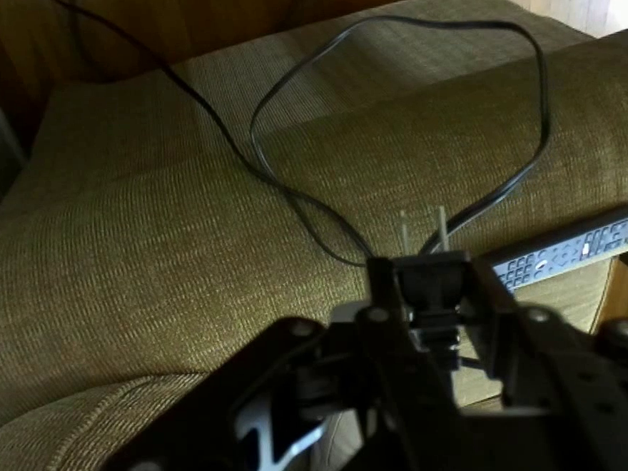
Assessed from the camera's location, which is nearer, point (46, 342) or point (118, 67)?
point (46, 342)

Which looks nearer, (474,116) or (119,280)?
(119,280)

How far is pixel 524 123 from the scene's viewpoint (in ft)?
1.554

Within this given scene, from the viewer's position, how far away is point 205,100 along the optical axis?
0.767 m

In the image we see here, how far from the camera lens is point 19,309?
42.3cm

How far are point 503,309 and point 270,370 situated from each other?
0.065m

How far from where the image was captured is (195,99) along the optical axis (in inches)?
30.62

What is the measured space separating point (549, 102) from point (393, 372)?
0.462m

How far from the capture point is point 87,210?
1.505 ft

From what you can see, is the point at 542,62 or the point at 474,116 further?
the point at 542,62

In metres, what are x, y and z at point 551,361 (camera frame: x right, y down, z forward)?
(0.046, 0.024, 0.100)

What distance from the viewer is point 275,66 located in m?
0.828

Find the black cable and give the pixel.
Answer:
(544, 118)

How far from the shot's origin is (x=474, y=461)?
0.073m

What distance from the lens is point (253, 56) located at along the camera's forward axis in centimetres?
87.6

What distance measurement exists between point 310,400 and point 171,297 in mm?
333

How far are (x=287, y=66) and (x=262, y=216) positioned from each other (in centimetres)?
45.3

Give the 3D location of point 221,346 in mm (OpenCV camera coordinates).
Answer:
(-79, 95, 452)
